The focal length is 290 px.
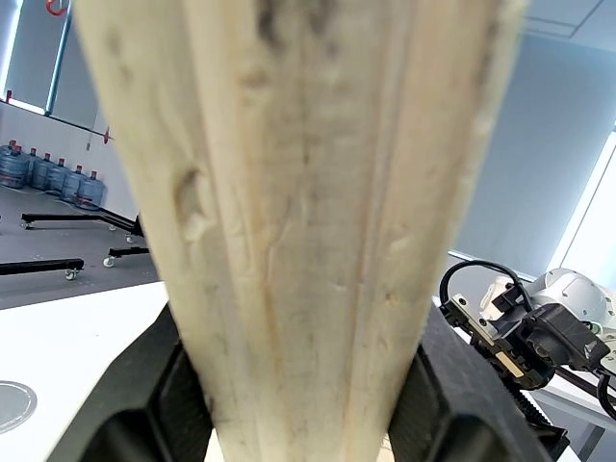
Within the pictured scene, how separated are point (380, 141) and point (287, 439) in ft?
0.228

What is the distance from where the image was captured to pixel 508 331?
21.7 cm

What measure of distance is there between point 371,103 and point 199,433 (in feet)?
0.242

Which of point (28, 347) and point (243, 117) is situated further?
point (28, 347)

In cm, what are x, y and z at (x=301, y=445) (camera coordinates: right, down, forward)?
(-0.1, 4.7, 7.2)

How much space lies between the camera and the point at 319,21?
39 mm

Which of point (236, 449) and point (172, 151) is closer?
point (172, 151)

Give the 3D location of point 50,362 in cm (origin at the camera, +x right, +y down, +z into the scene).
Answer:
(-24.3, 10.4, 27.4)

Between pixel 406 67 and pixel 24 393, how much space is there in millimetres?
342

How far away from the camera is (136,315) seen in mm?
398

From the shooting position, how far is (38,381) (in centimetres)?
24.9

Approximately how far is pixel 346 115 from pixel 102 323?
41.8 cm

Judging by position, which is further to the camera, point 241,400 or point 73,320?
point 73,320

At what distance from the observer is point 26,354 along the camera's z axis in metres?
0.271

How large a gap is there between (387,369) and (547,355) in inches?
7.56

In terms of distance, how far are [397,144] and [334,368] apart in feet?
0.146

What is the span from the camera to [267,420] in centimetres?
6.8

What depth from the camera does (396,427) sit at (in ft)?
0.217

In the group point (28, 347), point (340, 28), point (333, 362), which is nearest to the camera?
point (340, 28)

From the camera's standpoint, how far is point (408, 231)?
1.99 inches

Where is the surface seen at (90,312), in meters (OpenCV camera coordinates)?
(-0.274, 0.076, 0.371)

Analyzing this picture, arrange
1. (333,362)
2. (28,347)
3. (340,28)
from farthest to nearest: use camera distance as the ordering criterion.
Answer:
(28,347), (333,362), (340,28)

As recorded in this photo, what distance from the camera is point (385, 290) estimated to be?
5.5cm
